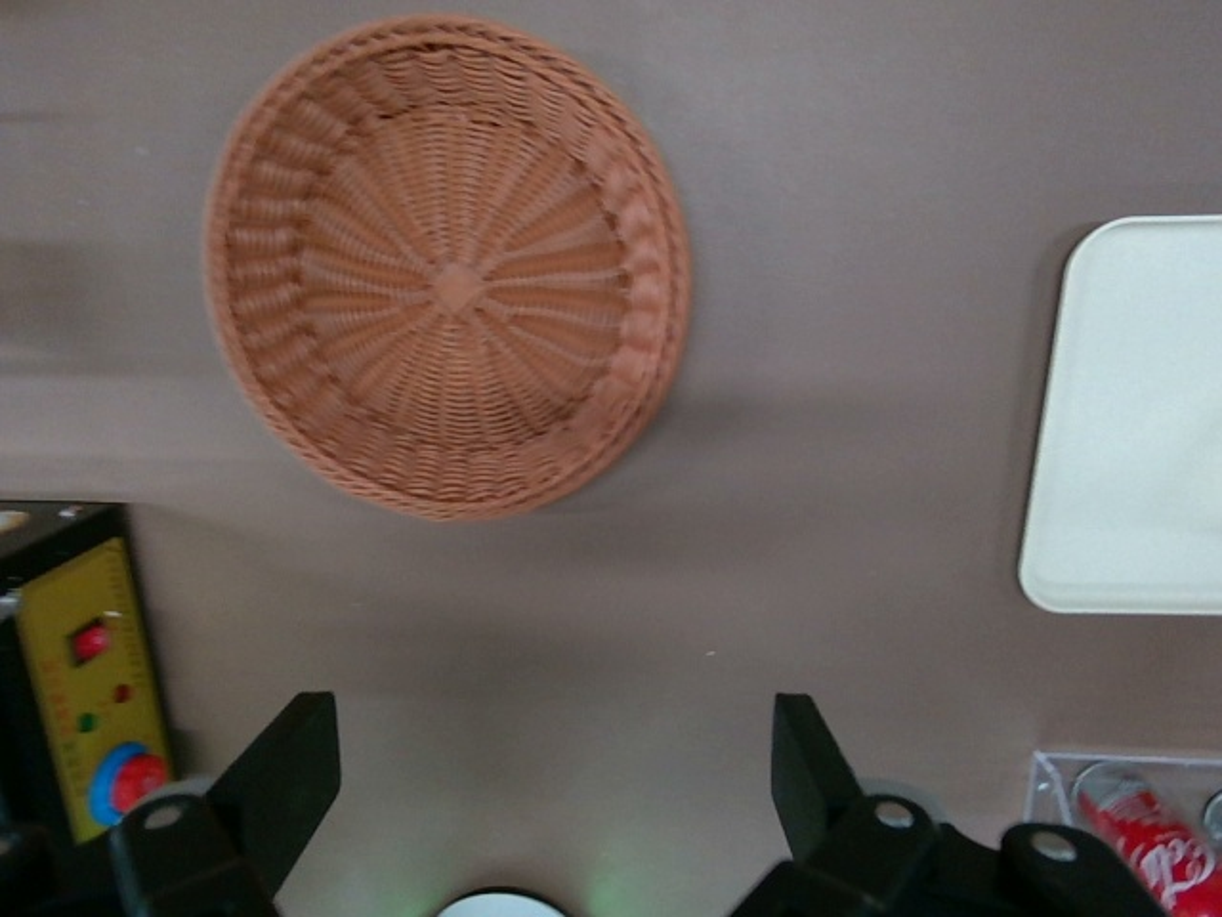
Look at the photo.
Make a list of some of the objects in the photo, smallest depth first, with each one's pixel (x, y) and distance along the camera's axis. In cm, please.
1. red soda can: [1163, 851], 48.2 cm
2. round wicker basket: [447, 266], 48.4 cm
3. white rectangular tray: [1125, 511], 50.4 cm
4. yellow black control box: [84, 734], 51.7 cm

